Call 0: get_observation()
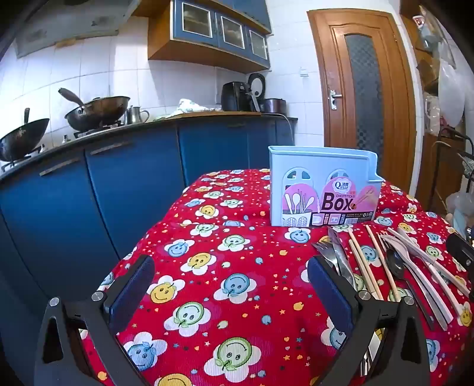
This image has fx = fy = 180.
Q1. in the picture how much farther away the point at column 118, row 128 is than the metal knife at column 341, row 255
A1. 32.0 cm

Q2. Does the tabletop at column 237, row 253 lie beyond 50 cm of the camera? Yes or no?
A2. no

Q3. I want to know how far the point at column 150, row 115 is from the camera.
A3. 101.9 cm

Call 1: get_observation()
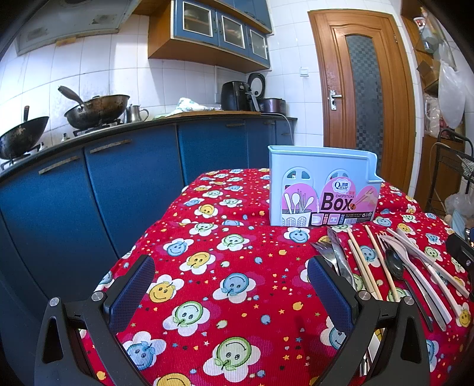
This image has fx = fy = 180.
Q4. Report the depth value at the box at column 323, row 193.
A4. 22.9 cm

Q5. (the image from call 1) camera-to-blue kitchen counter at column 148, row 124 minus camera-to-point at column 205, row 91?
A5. -72.7 cm

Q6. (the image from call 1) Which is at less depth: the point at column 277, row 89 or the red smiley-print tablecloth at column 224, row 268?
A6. the red smiley-print tablecloth at column 224, row 268

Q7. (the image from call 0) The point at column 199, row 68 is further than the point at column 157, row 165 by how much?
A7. 52.9 cm

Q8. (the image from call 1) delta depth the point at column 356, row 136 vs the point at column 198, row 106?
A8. 41.4 cm

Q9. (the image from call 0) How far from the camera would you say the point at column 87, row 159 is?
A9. 43.4 cm

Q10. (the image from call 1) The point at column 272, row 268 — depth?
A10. 18.3 cm

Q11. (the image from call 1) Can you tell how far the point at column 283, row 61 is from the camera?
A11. 129.7 cm

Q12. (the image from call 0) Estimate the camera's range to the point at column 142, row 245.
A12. 23.5 cm

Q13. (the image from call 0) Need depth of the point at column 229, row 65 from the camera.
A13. 127.3 cm

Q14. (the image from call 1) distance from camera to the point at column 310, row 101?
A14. 134.5 cm

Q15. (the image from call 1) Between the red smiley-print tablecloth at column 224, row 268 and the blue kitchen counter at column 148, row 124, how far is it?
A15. 59.3 cm

